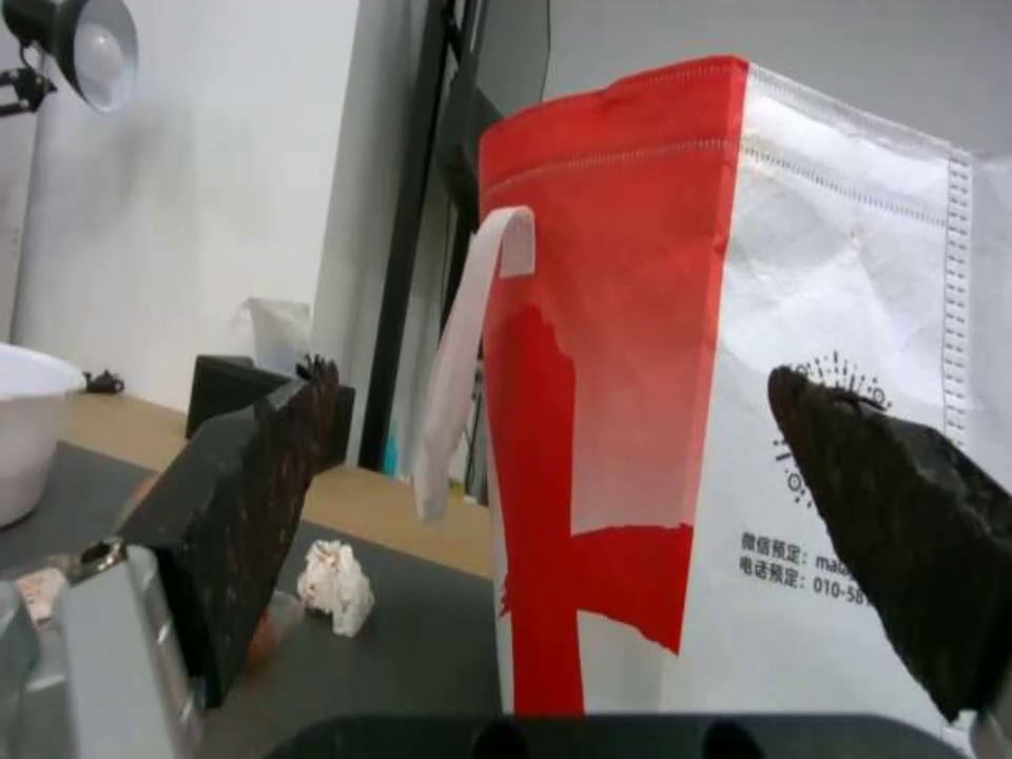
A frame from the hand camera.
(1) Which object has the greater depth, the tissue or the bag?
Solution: tissue
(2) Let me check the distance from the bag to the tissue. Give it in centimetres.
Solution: 34.2
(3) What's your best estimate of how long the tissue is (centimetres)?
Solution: 6.7
